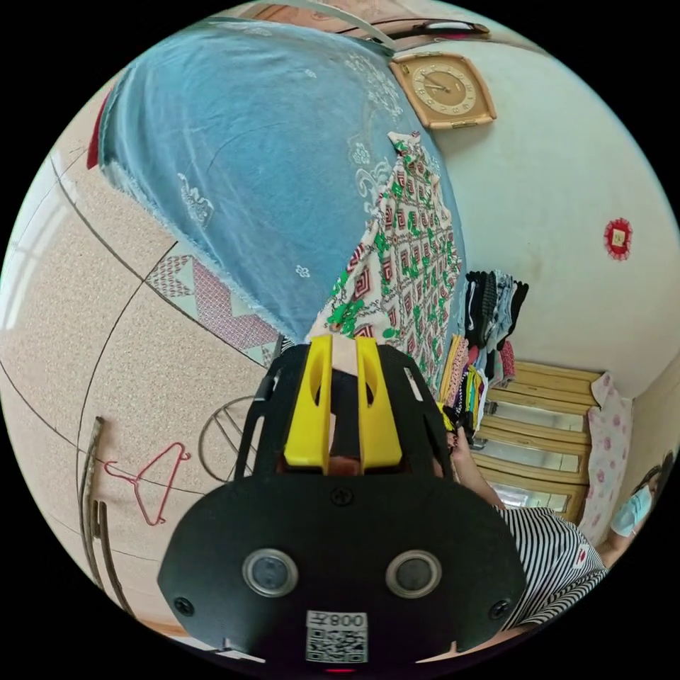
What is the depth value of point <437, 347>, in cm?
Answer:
About 66.1 cm
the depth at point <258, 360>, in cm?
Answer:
About 73.1 cm
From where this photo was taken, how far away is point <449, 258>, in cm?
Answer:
About 69.2 cm
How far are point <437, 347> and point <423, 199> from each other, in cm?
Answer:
About 48.4 cm
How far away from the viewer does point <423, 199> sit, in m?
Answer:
About 0.448 m
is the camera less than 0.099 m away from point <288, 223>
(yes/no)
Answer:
No
